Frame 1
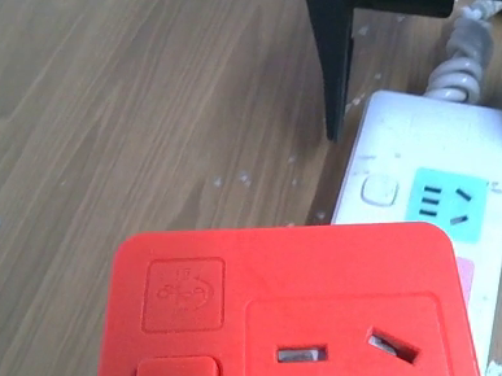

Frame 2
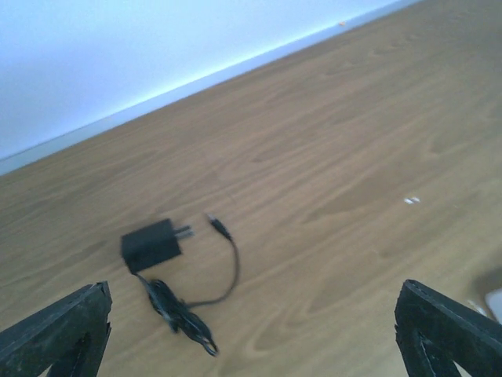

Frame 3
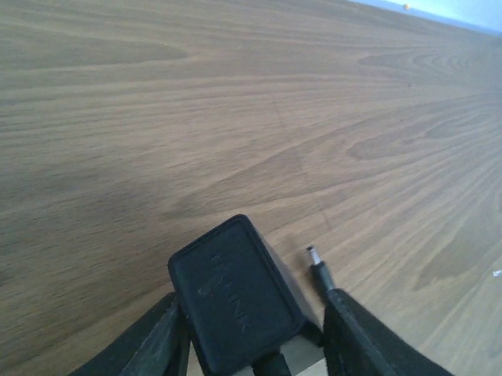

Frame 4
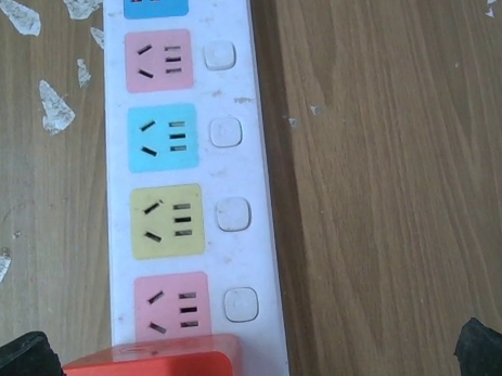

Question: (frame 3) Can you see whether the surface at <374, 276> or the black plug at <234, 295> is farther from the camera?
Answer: The surface at <374, 276>, by depth.

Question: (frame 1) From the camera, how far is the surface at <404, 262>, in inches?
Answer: That's 3.2 in.

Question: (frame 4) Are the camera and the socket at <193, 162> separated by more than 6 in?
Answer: yes

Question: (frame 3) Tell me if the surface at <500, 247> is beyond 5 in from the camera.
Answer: yes

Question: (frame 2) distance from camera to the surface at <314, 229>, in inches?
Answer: Approximately 12.8 in.

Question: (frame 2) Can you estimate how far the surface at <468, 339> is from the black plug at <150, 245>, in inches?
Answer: Straight line: 9.7 in.

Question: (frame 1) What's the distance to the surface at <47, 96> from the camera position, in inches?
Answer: Its depth is about 13.6 in.

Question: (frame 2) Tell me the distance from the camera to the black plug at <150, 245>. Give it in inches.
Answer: The black plug at <150, 245> sits about 10.6 in away.

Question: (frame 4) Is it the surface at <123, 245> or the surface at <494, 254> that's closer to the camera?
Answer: the surface at <123, 245>

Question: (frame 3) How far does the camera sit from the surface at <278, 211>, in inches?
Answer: The surface at <278, 211> sits about 6.1 in away.

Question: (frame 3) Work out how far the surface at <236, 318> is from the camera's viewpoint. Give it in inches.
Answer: Estimated at 2.9 in.

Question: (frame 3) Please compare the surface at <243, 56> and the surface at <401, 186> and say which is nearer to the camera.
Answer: It's the surface at <243, 56>.

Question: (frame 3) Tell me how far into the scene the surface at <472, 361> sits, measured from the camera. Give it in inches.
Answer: The camera is 8.1 in from the surface at <472, 361>.

